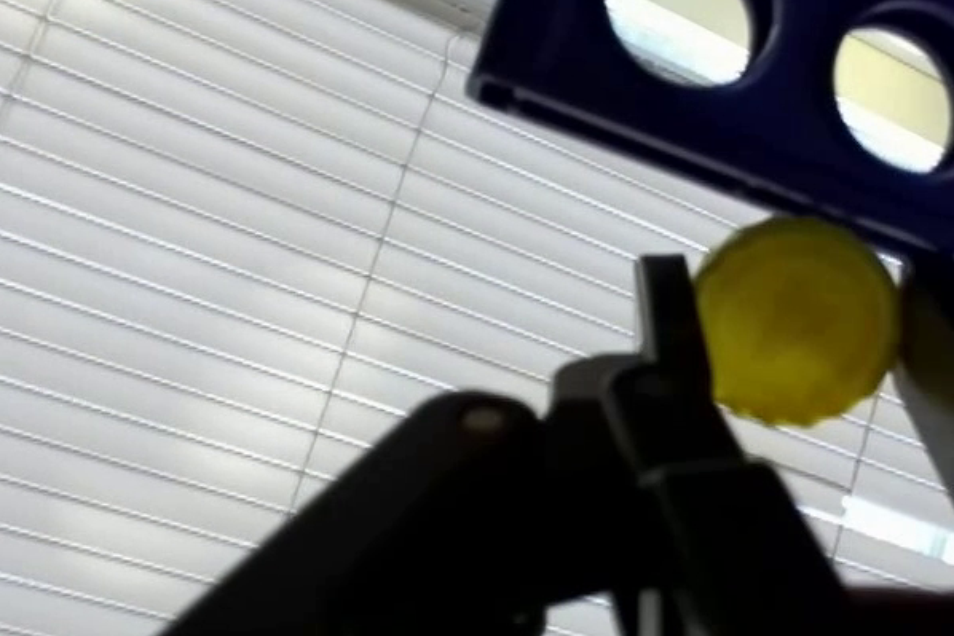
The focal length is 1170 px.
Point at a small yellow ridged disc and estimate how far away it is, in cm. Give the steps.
Position in the image: (793, 282)
Opposite edges: (780, 217), (820, 420)
Apparent size = √((820 - 780)² + (420 - 217)²) = 207 px
Real size ≈ 2.6 cm
Distance = focal length × real size / apparent size = 1170 × 2.6 / 207 = 14.7 cm
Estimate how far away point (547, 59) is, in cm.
14.3
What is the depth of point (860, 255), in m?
0.148
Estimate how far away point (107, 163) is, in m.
0.576
